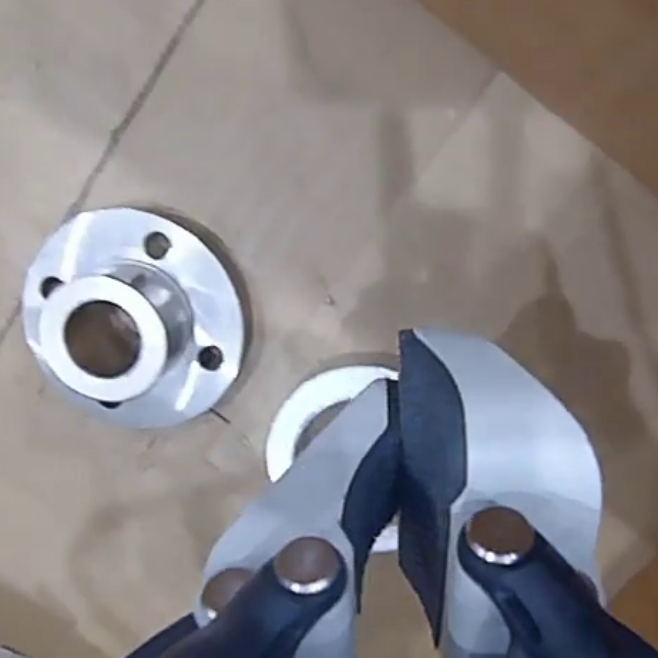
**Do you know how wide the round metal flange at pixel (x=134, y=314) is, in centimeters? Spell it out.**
Six centimetres

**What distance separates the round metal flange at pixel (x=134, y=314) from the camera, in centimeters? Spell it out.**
Sixteen centimetres

